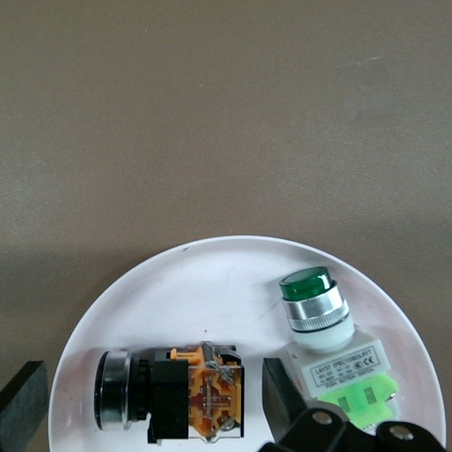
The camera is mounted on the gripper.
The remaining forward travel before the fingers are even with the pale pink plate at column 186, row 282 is 2.4 cm.
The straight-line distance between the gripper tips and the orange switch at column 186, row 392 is 1.7 cm.
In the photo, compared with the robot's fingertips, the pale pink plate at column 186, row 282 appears higher.
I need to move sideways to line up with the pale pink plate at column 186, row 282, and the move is 1.4 cm right.
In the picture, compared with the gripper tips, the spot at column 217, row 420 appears lower.
